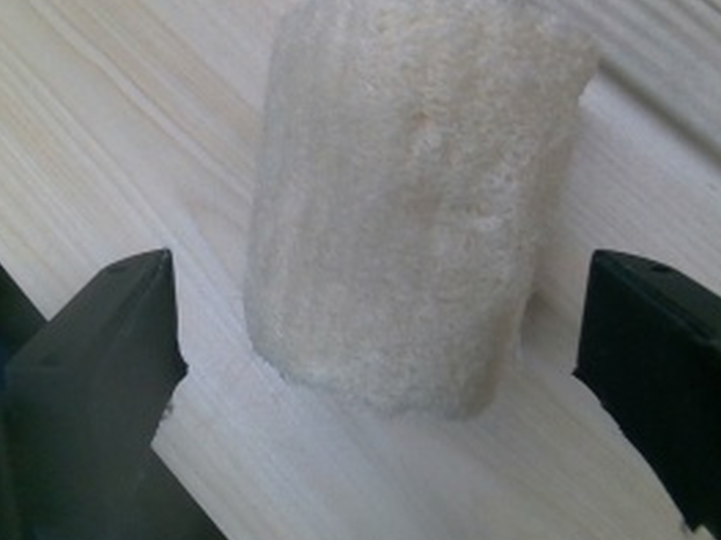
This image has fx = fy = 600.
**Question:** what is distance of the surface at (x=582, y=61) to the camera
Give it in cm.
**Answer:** 11.1 cm

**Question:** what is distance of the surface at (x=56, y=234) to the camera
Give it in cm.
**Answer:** 20.2 cm

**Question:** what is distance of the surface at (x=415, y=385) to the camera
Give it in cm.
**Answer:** 11.4 cm

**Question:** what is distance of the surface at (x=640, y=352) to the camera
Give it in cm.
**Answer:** 8.7 cm

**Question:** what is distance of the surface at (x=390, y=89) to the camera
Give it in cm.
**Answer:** 10.1 cm

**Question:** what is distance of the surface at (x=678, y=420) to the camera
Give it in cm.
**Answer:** 8.0 cm

